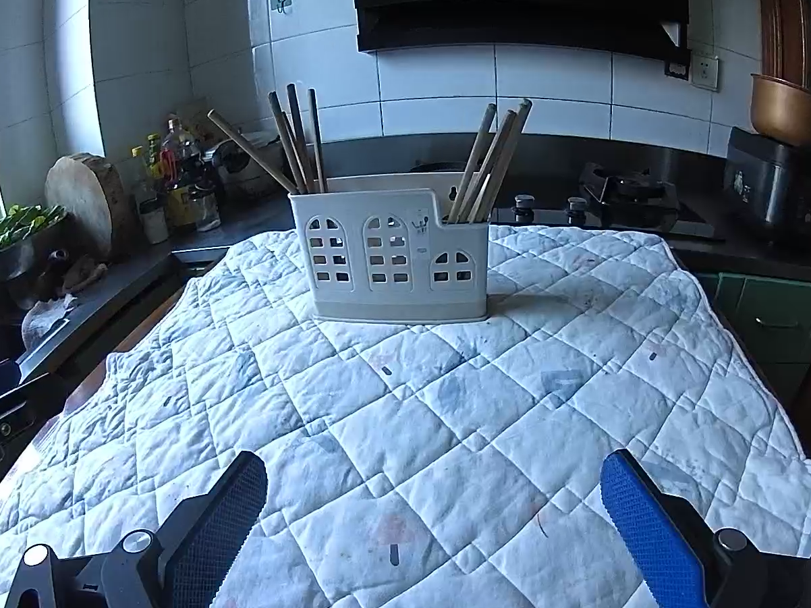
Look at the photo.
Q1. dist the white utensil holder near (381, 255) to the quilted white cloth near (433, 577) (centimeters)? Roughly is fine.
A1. 29

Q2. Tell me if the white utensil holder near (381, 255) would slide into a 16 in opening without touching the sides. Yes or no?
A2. Yes.

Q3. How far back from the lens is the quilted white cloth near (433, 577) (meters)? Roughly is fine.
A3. 0.21

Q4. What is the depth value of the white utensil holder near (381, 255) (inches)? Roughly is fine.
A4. 15

